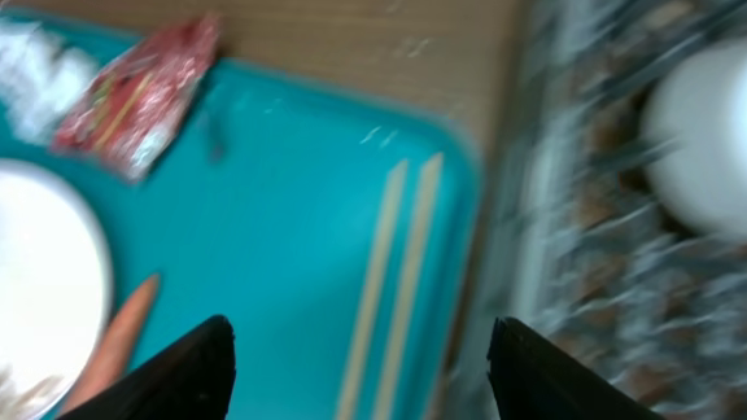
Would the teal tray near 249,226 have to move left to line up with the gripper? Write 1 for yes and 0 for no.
0
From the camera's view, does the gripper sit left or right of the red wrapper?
right
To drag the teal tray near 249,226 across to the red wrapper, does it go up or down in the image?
up
